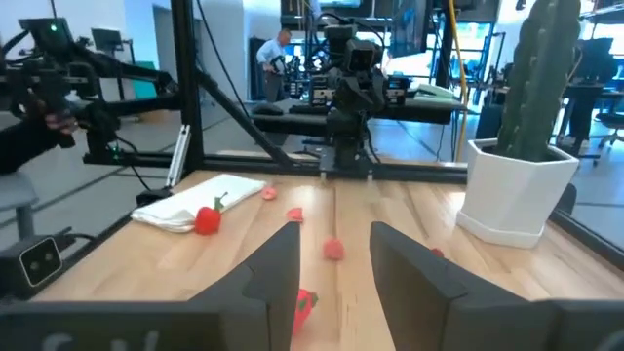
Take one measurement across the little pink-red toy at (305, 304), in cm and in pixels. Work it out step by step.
Actual span ≈ 3.6 cm
Edge pixels: (300, 329), (309, 291)
Span in pixels = sqrt((309 - 300)^2 + (329 - 291)^2) = 39 px
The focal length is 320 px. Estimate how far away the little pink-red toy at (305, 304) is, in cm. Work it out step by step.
Depth = focal length * actual span / span in pixels = 320 * 3.6 / 39 = 29.5 cm
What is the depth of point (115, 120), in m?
0.758
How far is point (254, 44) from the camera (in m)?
5.105
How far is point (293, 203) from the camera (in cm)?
60.5
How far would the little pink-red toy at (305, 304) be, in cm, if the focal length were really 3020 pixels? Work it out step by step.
Depth = focal length * actual span / span in pixels = 3020 * 3.6 / 39 = 278.8 cm
